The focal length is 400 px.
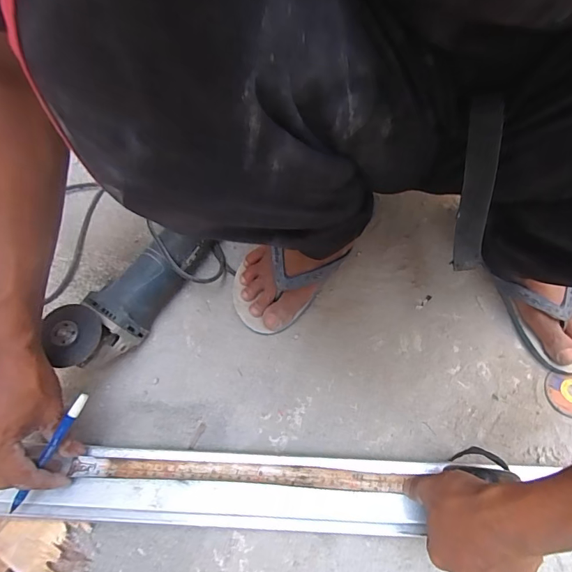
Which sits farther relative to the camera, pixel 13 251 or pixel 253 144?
pixel 13 251

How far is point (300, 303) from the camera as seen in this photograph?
519 millimetres

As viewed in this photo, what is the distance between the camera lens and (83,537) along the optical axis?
443mm

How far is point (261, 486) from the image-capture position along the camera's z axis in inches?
16.00

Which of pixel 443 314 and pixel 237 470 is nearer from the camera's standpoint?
pixel 237 470

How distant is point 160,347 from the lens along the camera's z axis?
1.751 ft

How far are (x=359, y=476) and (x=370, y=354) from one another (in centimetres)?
15.7

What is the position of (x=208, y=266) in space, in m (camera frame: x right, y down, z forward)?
(-0.106, -0.025, 0.583)

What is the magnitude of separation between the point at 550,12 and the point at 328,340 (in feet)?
1.279

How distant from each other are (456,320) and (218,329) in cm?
31.7

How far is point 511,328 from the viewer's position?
0.502m

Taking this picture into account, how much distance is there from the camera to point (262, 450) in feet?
1.523

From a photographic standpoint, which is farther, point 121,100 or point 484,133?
point 484,133

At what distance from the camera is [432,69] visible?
0.908 feet

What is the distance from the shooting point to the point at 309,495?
40.1 centimetres

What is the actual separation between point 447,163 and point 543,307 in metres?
0.234

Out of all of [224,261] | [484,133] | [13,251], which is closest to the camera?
[484,133]

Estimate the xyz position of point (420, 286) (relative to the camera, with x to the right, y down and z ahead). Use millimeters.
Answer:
(186, 2, 538)

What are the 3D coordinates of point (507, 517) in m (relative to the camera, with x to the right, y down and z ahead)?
(0.149, 0.156, 0.242)

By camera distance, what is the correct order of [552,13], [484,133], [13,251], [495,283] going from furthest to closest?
[495,283]
[13,251]
[484,133]
[552,13]

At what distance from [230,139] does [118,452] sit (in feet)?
1.343

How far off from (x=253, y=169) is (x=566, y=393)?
489 mm

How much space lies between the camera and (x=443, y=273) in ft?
1.785
